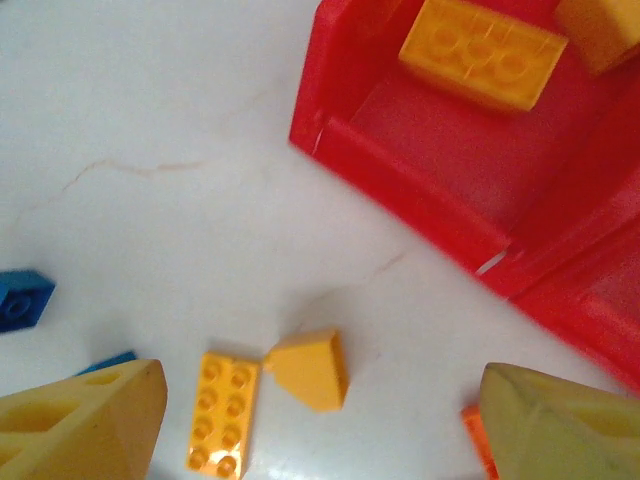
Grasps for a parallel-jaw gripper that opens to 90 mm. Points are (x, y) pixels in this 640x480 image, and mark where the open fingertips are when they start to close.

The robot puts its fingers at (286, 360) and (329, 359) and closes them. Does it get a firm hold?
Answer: No

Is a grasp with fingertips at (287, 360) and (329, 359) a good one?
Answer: No

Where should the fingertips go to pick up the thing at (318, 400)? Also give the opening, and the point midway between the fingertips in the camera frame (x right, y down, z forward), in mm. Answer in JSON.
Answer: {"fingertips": [[261, 330], [364, 405]], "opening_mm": 64, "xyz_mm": [-3, 65, 201]}

